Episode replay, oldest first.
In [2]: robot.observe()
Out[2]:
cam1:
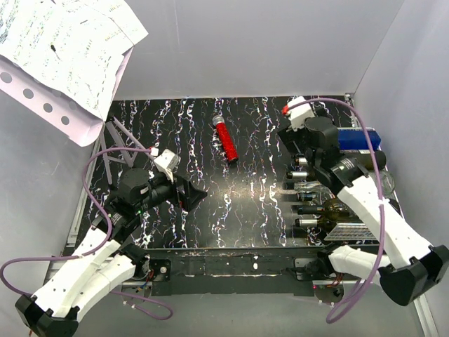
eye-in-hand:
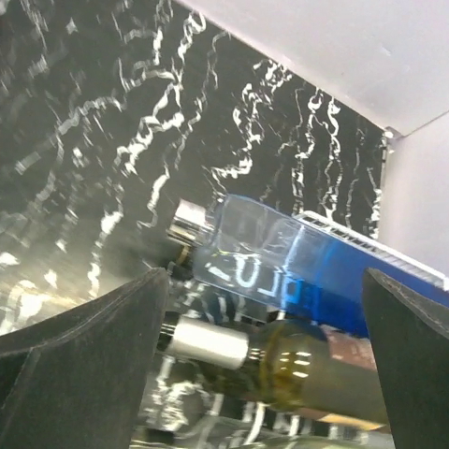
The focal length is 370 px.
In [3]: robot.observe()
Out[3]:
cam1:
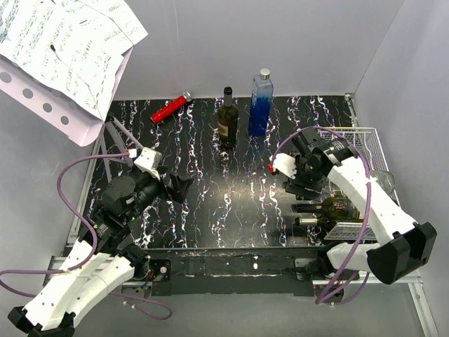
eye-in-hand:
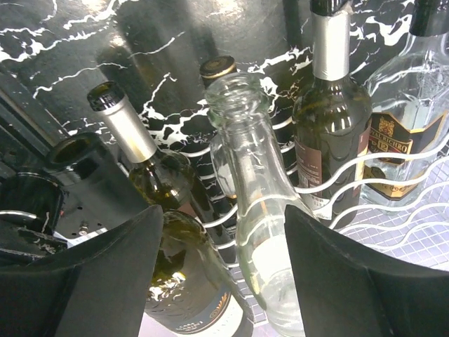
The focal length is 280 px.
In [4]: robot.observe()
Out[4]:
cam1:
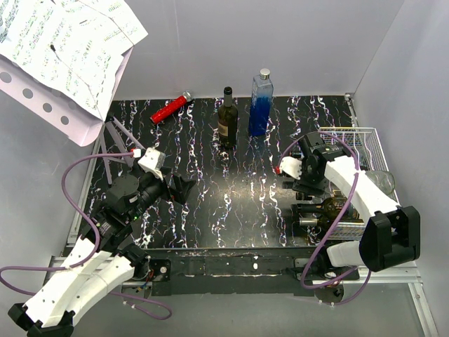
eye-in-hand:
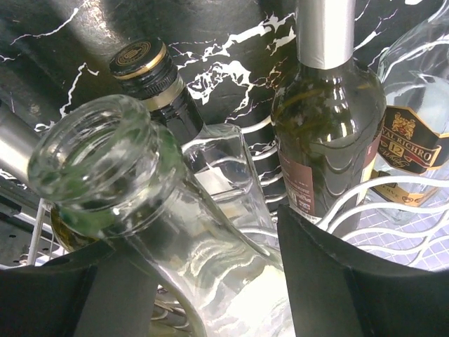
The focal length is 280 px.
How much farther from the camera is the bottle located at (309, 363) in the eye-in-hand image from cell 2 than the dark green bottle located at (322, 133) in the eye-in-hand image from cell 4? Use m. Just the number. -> 0.107
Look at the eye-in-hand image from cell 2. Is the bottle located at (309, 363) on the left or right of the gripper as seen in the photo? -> right
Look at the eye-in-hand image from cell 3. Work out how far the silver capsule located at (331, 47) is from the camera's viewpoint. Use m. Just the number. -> 0.208
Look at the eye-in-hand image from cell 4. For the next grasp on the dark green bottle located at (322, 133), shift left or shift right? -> right
